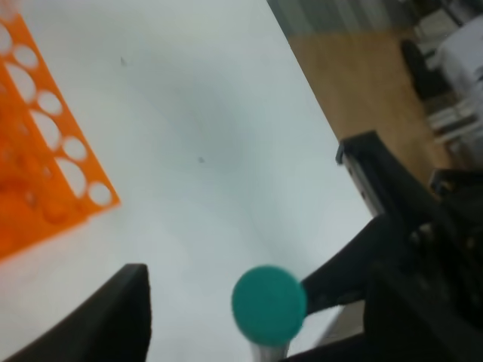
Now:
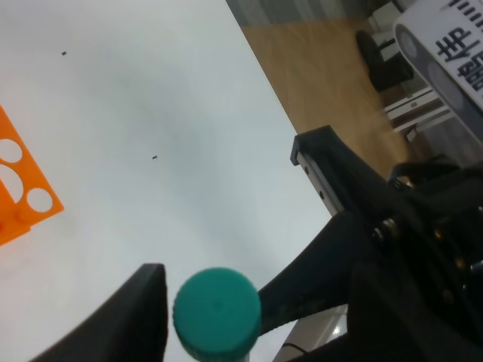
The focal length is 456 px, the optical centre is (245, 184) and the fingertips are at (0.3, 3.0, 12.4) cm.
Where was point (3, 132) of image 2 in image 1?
[69, 130]
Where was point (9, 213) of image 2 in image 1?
[71, 204]
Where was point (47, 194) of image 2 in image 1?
[106, 188]
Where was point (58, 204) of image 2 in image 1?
[115, 197]
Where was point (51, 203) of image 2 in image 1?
[109, 196]
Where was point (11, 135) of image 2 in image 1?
[76, 133]
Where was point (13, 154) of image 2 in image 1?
[77, 152]
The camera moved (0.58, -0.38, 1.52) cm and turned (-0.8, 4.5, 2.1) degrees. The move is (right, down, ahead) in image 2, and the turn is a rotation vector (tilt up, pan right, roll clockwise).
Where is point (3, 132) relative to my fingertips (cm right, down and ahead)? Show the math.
In image 1: (69, 130)
Lens distortion: small
Without the rotation = (69, 130) rotated by (0.8, -4.5, -2.1) degrees = (24, 129)
Parallax in x = 24 - 3 = 21 px
Pixels from centre = 24 - 245 = -221 px
Depth = (focal length * move right - pixels from centre * move ahead) / parallax = (456 * 0.58 - (-221) * 1.52) / 21 = (264.48 - (-335.92)) / 21 = 600.4 / 21 = 28.6 cm
Right of the camera ~ -15.0 cm
Down from the camera ~ -3.2 cm
Offset = (right, down, depth) - fingertips = (-15.0, -3.2, 28.6) - (0.3, 3.0, 12.4) = (-15.3, -6.2, 16.2) cm
Between the fingers? no
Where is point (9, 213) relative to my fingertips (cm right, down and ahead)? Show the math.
In image 1: (71, 204)
Lens distortion: small, but the point shifts too little to triangulate reliably
Depth by eye ~ 27.3 cm
Right of the camera = (x - centre x) * depth / focal length = (9 - 245) * 27.3 / 456 = -14.1 cm
Down from the camera = (y - centre y) * depth / focal length = (213 - 184) * 27.3 / 456 = 1.7 cm
Offset = (right, down, depth) - fingertips = (-14.1, 1.7, 27.3) - (0.3, 3.0, 12.4) = (-14.4, -1.3, 14.9) cm
Between the fingers? no
